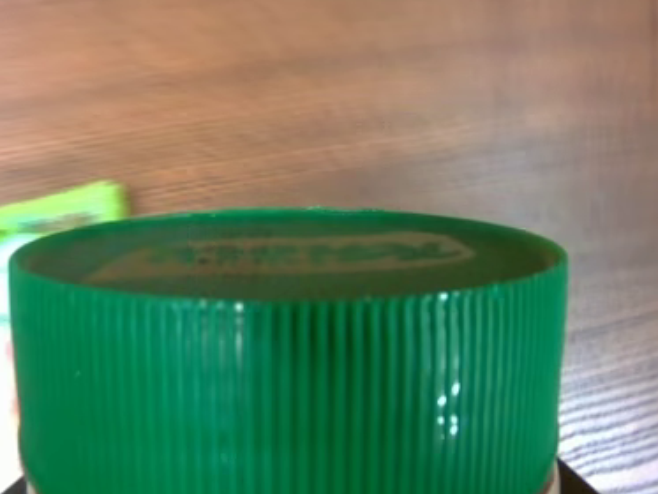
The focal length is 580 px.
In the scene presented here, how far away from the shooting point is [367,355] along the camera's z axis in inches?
1.90

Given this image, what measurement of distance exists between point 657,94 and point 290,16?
0.233 meters

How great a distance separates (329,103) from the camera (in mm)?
299

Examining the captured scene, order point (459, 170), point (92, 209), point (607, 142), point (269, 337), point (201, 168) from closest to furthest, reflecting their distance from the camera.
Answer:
point (269, 337)
point (92, 209)
point (201, 168)
point (459, 170)
point (607, 142)

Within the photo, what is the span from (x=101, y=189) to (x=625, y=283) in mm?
312

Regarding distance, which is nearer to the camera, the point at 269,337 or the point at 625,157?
the point at 269,337

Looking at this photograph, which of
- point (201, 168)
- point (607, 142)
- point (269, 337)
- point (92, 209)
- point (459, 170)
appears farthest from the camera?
point (607, 142)

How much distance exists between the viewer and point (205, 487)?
50 millimetres

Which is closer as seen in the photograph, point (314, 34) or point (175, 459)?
point (175, 459)

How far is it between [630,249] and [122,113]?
0.308 m

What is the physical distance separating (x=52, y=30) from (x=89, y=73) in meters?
0.024

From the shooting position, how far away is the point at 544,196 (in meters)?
0.342

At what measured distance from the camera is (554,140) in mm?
341

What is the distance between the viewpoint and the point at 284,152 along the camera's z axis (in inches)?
11.53

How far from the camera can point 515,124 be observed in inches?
13.11

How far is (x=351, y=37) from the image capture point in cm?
30.0

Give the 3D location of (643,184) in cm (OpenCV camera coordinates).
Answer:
(19.4, -3.9, 36.4)

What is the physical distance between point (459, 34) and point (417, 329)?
0.994ft

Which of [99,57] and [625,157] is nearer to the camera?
[99,57]

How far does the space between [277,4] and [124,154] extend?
0.106m

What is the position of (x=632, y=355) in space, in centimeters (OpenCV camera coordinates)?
(19.3, 7.0, 37.1)

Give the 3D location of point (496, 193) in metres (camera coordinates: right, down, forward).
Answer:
(0.095, -0.030, 0.332)

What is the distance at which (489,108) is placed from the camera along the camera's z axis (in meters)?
0.327
